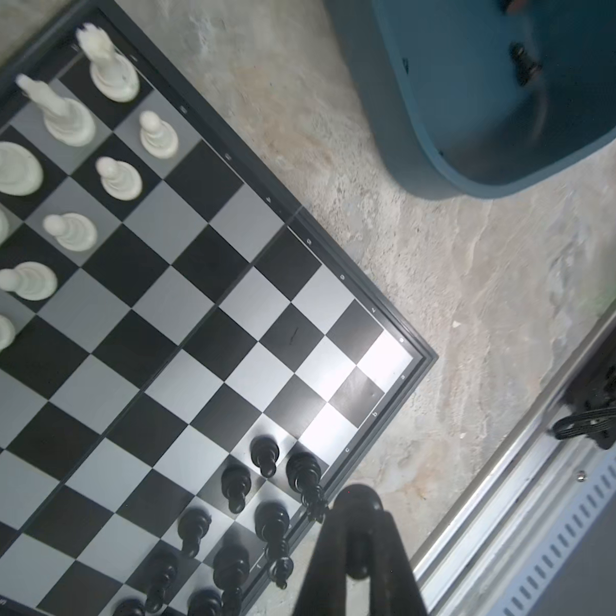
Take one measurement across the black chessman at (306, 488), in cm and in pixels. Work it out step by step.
Physical size ≈ 4.1 cm
Endpoints: (300, 452), (313, 520)
Size in pixels = √((313 - 300)² + (520 - 452)²) = 69 px
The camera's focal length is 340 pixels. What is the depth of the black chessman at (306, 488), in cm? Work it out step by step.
Depth = focal length × physical size / size in pixels = 340 × 4.1 / 69 = 20.2 cm
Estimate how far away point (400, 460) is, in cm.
25.7
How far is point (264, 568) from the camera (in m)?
0.21
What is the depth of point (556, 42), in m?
0.24
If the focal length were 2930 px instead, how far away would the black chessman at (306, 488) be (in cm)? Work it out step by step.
Depth = focal length × physical size / size in pixels = 2930 × 4.1 / 69 = 174.1 cm
